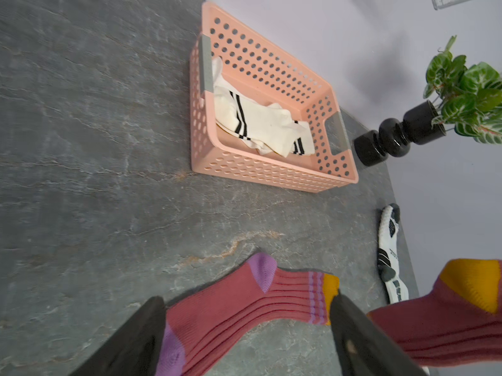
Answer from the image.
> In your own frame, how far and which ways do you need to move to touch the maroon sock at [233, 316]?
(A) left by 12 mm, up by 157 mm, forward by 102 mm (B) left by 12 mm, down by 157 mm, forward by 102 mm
B
